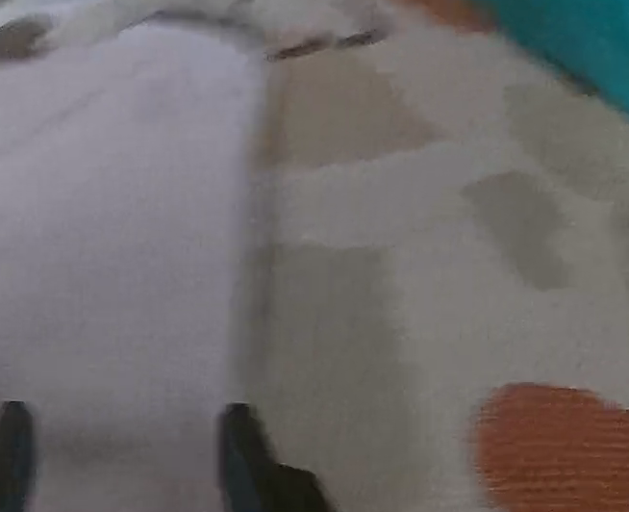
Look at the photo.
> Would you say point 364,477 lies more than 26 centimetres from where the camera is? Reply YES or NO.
NO.
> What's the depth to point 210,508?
14.9 centimetres.
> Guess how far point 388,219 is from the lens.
24.8 centimetres.
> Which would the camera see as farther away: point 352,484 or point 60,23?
Point 60,23.
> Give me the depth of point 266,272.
21.5 centimetres.
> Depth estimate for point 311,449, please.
17.2 centimetres.
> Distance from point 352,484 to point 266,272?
8.4 centimetres.
